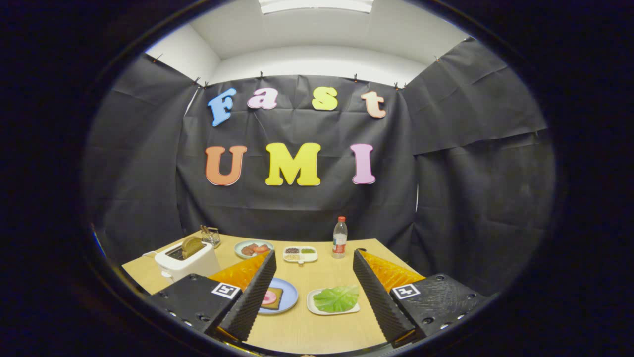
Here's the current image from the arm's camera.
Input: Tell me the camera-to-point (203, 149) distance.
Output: About 35.6 in.
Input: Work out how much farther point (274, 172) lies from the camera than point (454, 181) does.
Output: Roughly 13.8 in farther from the camera.
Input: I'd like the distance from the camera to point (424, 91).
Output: It's 29.7 in away.
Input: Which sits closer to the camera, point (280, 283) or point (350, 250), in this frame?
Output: point (280, 283)
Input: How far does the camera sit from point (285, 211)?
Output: 39.2 in from the camera.
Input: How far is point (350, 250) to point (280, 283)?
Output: approx 17.7 in
